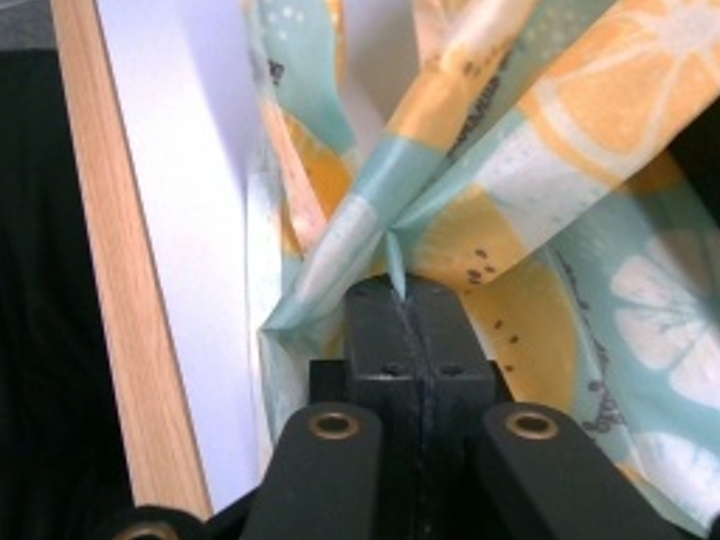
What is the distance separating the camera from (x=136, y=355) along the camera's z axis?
0.134 m

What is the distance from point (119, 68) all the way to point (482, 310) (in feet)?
0.390

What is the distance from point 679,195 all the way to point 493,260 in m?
0.070

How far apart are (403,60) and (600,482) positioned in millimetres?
132

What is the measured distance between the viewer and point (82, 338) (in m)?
0.244

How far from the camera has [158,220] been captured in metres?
0.143

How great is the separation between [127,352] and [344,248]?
0.220 ft

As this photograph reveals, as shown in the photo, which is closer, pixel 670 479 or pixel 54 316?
pixel 670 479

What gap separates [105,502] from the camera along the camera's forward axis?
0.226 meters

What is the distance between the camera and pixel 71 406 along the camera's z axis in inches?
9.13

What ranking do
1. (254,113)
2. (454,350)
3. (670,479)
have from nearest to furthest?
(454,350)
(670,479)
(254,113)

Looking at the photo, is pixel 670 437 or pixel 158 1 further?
pixel 158 1

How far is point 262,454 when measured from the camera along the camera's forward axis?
0.116 meters

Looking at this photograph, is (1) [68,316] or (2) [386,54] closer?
(2) [386,54]

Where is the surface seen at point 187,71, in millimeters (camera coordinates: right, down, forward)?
(-46, -53, 163)

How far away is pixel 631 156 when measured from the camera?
102 millimetres

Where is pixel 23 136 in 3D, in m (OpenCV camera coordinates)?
(-0.150, -0.060, 0.268)

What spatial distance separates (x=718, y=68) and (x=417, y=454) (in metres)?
0.075

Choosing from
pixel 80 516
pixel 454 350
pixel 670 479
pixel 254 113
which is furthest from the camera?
pixel 80 516

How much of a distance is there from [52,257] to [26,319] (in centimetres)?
2.8

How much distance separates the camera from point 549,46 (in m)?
0.118

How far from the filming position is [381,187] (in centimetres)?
9.3

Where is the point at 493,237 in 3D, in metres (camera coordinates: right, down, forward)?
(0.021, -0.005, 0.095)
